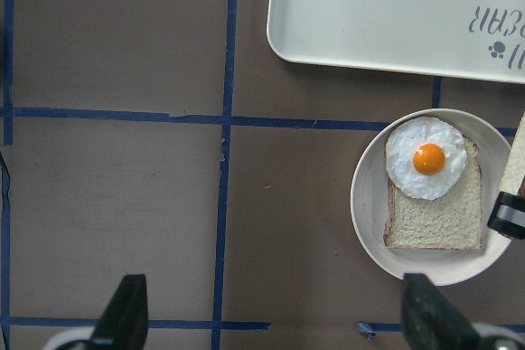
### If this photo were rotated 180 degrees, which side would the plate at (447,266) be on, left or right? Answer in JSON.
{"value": "left"}

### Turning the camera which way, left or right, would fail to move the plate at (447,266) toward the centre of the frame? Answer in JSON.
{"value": "left"}

